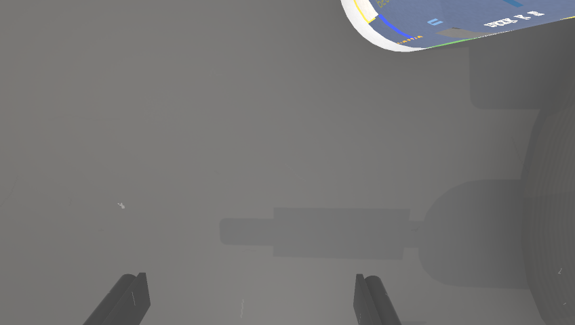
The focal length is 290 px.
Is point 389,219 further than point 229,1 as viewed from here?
Yes

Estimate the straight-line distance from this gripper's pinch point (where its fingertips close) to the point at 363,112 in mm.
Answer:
77

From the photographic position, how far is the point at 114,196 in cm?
12.4

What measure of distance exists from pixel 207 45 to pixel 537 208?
136 mm

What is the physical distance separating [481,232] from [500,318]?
0.167 ft

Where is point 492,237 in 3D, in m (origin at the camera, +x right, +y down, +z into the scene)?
(0.092, 0.034, 0.129)

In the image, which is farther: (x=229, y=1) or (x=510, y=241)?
(x=510, y=241)

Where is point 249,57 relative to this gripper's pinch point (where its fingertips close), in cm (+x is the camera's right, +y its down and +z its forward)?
(-0.2, -8.1, 1.3)

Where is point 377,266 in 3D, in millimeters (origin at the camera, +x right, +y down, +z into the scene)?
(42, 48, 134)

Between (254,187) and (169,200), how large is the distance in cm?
3.7

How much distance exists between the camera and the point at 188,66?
109 millimetres

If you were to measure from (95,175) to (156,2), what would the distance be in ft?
0.243

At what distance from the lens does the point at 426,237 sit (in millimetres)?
129

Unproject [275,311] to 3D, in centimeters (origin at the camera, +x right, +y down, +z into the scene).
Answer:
(-0.6, 7.3, 14.1)

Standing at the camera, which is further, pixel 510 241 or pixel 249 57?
pixel 510 241

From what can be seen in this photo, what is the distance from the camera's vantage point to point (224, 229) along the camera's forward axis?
129mm

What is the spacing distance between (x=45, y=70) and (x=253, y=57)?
3.13 inches

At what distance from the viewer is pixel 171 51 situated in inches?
4.24

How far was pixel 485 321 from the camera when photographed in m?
0.142

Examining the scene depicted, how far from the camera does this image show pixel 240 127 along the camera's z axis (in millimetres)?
116

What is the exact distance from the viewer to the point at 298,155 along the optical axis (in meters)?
0.119

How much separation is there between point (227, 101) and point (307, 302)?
102mm

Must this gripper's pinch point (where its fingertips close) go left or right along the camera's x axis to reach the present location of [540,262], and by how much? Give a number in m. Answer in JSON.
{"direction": "right", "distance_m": 0.111}

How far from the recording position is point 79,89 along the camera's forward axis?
11.2cm
